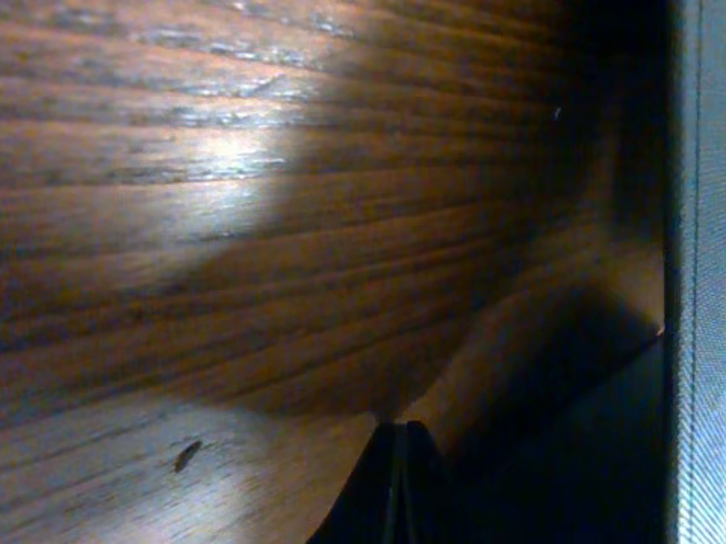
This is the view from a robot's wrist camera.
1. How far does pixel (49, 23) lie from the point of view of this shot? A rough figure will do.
4 centimetres
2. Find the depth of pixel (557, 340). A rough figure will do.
14 centimetres
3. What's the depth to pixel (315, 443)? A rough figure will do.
9 centimetres
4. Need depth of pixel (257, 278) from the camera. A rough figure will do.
6 centimetres
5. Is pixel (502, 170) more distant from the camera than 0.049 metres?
yep
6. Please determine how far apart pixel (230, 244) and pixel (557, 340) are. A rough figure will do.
12 centimetres
